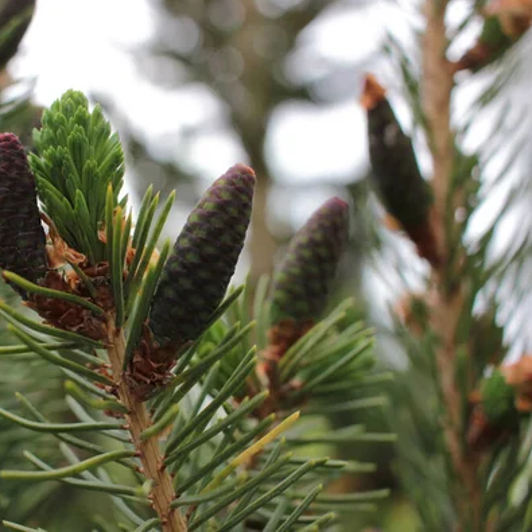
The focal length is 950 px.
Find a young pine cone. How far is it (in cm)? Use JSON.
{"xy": [397, 171], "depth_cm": 19.3}
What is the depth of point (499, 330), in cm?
21.6
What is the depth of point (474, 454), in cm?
20.3
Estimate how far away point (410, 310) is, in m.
0.229
